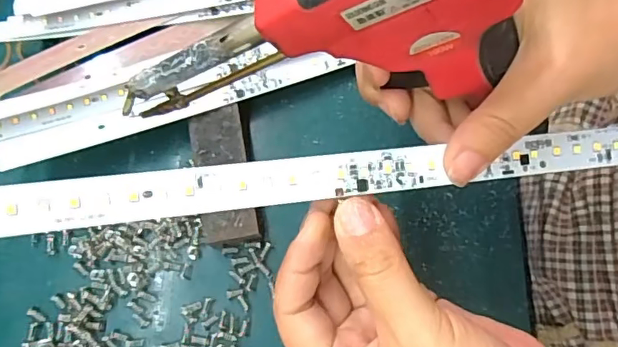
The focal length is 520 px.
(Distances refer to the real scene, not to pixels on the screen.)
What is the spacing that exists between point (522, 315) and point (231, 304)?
0.550ft

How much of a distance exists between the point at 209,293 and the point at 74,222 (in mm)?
138

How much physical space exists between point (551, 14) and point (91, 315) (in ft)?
0.92

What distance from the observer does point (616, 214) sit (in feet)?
1.02

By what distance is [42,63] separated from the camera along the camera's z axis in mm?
315

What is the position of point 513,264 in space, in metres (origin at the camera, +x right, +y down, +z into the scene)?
(0.120, 0.054, 0.308)

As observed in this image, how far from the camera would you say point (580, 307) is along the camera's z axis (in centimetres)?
32.4

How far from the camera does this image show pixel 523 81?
0.20 meters

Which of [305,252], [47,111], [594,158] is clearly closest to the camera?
[305,252]

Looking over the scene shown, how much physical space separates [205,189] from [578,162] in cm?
16.6

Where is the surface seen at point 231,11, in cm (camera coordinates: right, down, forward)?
(-4.9, -10.3, 32.8)

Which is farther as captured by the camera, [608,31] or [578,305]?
[578,305]

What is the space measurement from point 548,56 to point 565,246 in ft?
0.57

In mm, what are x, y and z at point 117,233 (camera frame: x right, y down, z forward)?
(-116, 37, 310)

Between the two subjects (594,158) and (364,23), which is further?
(594,158)

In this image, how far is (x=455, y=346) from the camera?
0.19m

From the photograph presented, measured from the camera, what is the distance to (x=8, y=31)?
328mm

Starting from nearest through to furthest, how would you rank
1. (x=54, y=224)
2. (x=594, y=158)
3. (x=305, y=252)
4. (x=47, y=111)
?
(x=54, y=224)
(x=305, y=252)
(x=594, y=158)
(x=47, y=111)

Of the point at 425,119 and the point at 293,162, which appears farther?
the point at 425,119

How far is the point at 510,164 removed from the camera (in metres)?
0.23

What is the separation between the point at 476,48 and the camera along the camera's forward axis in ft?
0.65

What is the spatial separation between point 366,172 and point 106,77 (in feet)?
0.60

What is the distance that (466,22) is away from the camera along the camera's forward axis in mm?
188
